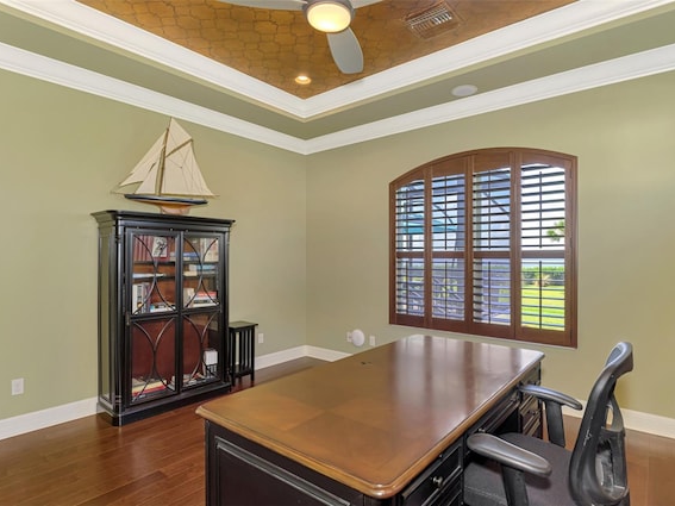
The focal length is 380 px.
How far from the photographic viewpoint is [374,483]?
94 cm

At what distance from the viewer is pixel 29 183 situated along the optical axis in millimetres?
3027

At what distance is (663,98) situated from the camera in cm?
277

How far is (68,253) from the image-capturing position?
3209 millimetres

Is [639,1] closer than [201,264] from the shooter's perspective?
Yes

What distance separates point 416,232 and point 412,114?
128cm

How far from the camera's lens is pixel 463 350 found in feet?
7.35

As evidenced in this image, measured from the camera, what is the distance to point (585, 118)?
3.10 meters

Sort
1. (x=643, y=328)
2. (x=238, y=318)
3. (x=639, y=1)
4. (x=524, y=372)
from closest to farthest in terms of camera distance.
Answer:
(x=524, y=372) → (x=639, y=1) → (x=643, y=328) → (x=238, y=318)

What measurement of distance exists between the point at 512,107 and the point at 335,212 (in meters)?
2.33

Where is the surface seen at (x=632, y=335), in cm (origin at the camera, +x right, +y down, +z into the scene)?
(231, 64, 288)

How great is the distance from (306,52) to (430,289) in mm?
2550

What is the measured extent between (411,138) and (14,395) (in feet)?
13.6

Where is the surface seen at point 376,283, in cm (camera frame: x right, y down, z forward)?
(47, 36, 446)

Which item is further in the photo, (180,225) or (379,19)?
(180,225)

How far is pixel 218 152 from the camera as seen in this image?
13.8 feet

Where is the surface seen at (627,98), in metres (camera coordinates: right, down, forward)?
(2.29, -1.22, 2.91)

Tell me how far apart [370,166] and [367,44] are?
1.58m

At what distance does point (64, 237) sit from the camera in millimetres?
3192

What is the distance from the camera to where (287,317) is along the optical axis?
4903 millimetres

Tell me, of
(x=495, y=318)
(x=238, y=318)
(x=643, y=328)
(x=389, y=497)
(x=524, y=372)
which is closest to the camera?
(x=389, y=497)

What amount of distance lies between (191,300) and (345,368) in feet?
6.97

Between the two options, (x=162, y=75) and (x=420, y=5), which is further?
(x=162, y=75)
